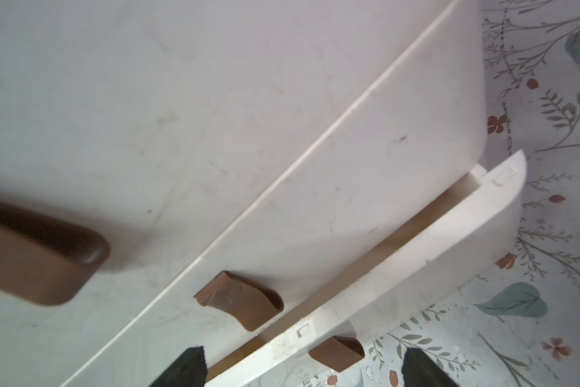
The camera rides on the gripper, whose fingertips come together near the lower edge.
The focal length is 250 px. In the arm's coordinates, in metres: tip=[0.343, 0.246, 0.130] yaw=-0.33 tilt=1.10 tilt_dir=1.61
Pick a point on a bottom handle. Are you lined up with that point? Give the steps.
Bottom handle: at (335, 353)
Where the gripper would land if it went straight down: (399, 369)
Gap right in the image ≈ -0.022 m
Gap up in the image ≈ 0.007 m
Image right, in the arm's axes = (cos(yaw), sin(yaw)) = (cos(-0.33), sin(-0.33)) = (0.946, -0.324)
Image up, in the arm's axes = (-sin(yaw), cos(yaw)) = (0.324, 0.946)
Move = gap right · image right + gap up · image up = -0.022 · (0.946, -0.324) + 0.007 · (0.324, 0.946) = (-0.019, 0.014) m
Goal = tip + move = (0.343, 0.246) + (-0.019, 0.014) = (0.324, 0.260) m
Length of the move = √((-0.019)² + 0.014²) = 0.024 m
Lined up (within 0.02 m)? 0.024 ≥ 0.02, so no
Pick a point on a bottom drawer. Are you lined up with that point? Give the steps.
Bottom drawer: at (395, 269)
Where the gripper would land if it went straight down: (399, 369)
Gap right in the image ≈ 0.030 m
Gap up in the image ≈ 0.040 m
Image right, in the arm's axes = (cos(yaw), sin(yaw)) = (cos(-0.33), sin(-0.33)) = (0.946, -0.324)
Image up, in the arm's axes = (-sin(yaw), cos(yaw)) = (0.324, 0.946)
Move = gap right · image right + gap up · image up = 0.030 · (0.946, -0.324) + 0.040 · (0.324, 0.946) = (0.041, 0.028) m
Goal = tip + move = (0.343, 0.246) + (0.041, 0.028) = (0.384, 0.274) m
Length of the move = √(0.041² + 0.028²) = 0.050 m
Lined up (within 0.02 m)? 0.050 ≥ 0.02, so no
